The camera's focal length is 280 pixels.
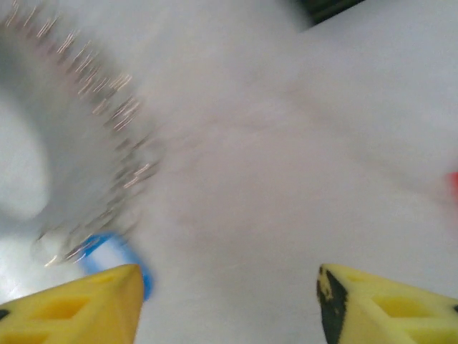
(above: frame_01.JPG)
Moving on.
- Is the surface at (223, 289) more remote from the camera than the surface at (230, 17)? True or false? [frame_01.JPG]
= false
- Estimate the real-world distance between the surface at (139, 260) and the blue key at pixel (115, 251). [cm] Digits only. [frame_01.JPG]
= 1.6
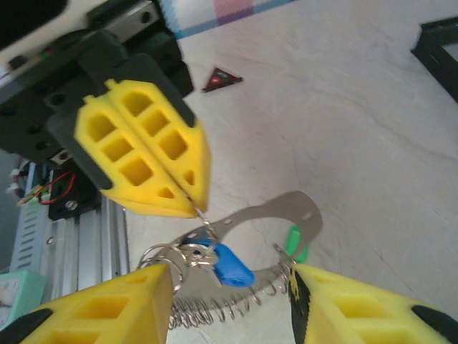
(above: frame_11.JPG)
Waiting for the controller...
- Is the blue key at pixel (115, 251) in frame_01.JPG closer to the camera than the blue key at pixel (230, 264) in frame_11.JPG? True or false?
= false
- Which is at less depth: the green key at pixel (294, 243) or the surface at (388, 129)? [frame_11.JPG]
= green key at pixel (294, 243)
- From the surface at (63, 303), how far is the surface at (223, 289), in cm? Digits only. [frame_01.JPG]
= 12.1
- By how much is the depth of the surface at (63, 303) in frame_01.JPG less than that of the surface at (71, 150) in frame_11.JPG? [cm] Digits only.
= 4.0
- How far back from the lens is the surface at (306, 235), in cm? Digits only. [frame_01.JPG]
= 19.3
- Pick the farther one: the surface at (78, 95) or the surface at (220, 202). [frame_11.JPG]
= surface at (220, 202)
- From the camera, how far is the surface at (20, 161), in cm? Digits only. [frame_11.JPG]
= 44.8
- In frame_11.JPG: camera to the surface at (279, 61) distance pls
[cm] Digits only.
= 48.4
